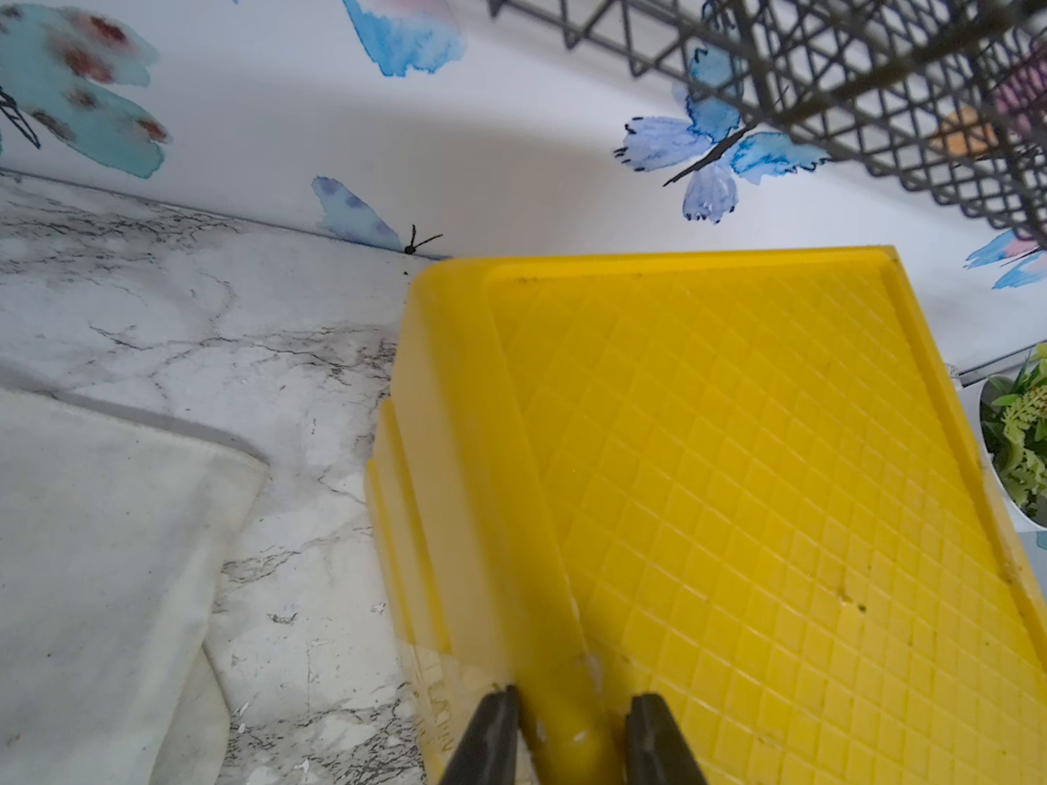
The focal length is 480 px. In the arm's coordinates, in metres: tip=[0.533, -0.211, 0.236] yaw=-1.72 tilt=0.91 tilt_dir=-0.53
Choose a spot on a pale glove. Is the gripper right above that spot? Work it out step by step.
Pale glove: at (38, 561)
Going straight down, the gripper lands at: (565, 714)
Gap right in the picture ≈ -0.166 m
Gap up in the picture ≈ 0.043 m
Picture right, in the arm's axes = (cos(yaw), sin(yaw)) = (cos(-1.72), sin(-1.72)) = (-0.149, -0.989)
Picture up, in the arm's axes = (-sin(yaw), cos(yaw)) = (0.989, -0.149)
Move = gap right × picture right + gap up × picture up = -0.166 × (-0.149, -0.989) + 0.043 × (0.989, -0.149) = (0.067, 0.158) m
Target = tip + move = (0.533, -0.211) + (0.067, 0.158) = (0.600, -0.053) m
Distance to move = √(0.067² + 0.158²) = 0.172 m
Lined up (within 0.02 m)? 0.172 ≥ 0.02, so no
